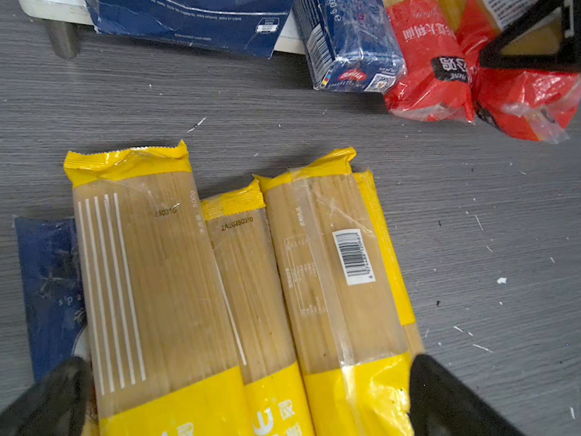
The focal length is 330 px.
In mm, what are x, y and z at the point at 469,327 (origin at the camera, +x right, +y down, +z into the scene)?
(159, 92, 342)

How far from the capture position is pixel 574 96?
0.30 metres

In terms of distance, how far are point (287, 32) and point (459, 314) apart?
11.28 inches

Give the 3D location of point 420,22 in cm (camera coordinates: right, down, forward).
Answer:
(10.7, -15.5, 28.6)

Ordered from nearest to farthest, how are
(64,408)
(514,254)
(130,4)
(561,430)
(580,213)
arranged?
1. (64,408)
2. (130,4)
3. (561,430)
4. (514,254)
5. (580,213)

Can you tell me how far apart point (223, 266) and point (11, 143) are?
0.19 m

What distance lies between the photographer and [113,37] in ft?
0.94

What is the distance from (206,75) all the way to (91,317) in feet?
0.76

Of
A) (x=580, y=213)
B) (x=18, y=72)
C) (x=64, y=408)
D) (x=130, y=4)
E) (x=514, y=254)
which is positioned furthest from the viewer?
(x=580, y=213)

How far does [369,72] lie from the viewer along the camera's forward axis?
10.42 inches

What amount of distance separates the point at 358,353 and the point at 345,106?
0.787 ft

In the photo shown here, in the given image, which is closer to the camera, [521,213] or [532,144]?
[521,213]

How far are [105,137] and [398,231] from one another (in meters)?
0.28

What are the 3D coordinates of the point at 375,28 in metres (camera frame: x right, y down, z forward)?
(0.064, -0.138, 0.260)

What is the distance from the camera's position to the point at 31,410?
74 mm

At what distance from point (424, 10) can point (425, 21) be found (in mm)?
13

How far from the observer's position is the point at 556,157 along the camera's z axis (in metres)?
0.47

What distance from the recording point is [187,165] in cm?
24.4

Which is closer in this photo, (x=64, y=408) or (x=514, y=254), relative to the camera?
(x=64, y=408)

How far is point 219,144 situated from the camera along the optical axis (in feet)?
0.98

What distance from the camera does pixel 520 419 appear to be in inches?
13.09

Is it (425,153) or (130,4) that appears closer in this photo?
(130,4)

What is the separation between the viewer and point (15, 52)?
248mm
